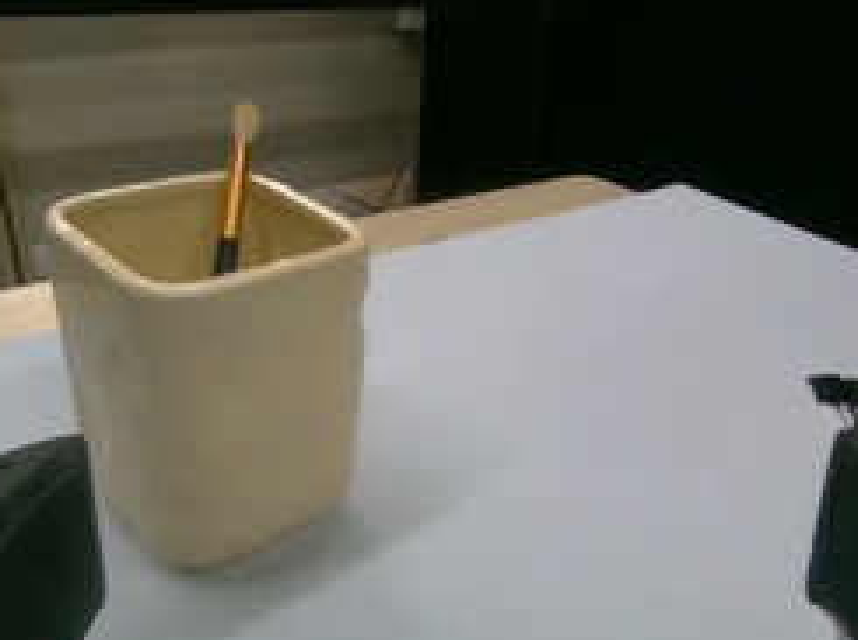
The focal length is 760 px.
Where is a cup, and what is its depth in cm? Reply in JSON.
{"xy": [215, 389], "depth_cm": 21.7}
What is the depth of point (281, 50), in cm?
155.7
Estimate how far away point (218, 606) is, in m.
0.252
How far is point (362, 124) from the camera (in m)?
1.787
